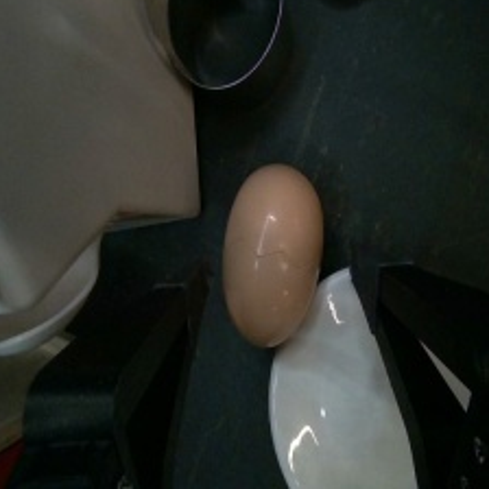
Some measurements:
Find the true width of the egg. Answer: 45 millimetres
How far are the egg at (271, 256) and the white dish at (361, 400) from each other? Answer: 71 millimetres
